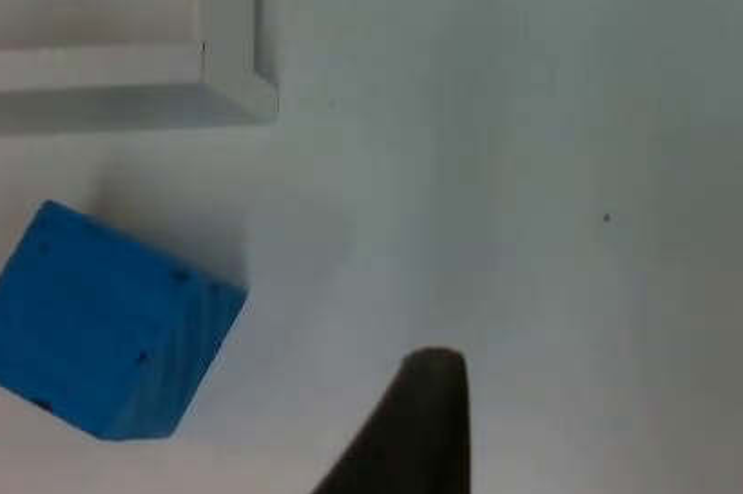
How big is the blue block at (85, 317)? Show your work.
True span ≈ 6.5 cm
Opposite edges: (1, 272), (200, 380)
Apparent span = √((200 − 1)² + (380 − 272)²) = 226 px
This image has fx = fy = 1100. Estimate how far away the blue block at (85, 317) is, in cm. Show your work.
Depth = focal length × true span ÷ apparent span = 1100 × 6.5 ÷ 226 = 31.6 cm
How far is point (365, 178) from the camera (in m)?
0.36
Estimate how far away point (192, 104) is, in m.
0.33
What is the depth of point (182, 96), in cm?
31.6
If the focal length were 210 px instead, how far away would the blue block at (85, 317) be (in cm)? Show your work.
Depth = focal length × true span ÷ apparent span = 210 × 6.5 ÷ 226 = 6.0 cm
